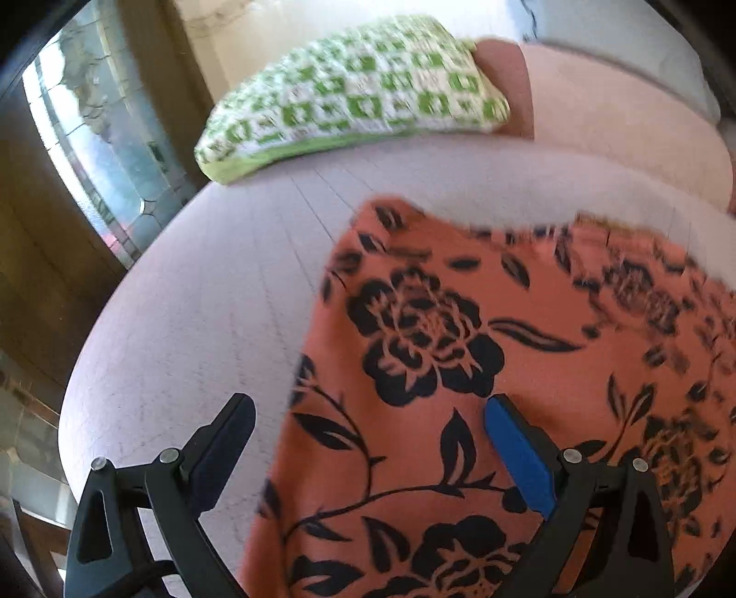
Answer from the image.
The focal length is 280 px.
I'd like the distance from the camera to the point at column 163, row 269. Reply in plain English.
I'd say 295mm.
Which lies at the greater depth: the point at column 494, row 225 or the point at column 264, row 240? Reply in plain English.
The point at column 264, row 240 is deeper.
Quick one: depth of the point at column 578, row 441? Reply in plain English.
The point at column 578, row 441 sits about 84mm away.
What's the camera's distance to the point at column 310, row 482? Reply in plain English.
Roughly 99mm from the viewpoint.
Looking at this photo, would you say the point at column 432, row 138 is nearer to the camera than the point at column 600, row 344? (Y/N)
N
Let me check the distance from the point at column 310, row 482 to the point at column 432, row 138. Reply in plain English.
Around 453mm, point to point.
Quick check: how far is the point at column 578, row 441 from the point at column 264, row 240? Reply in plain English.
I get 300mm.
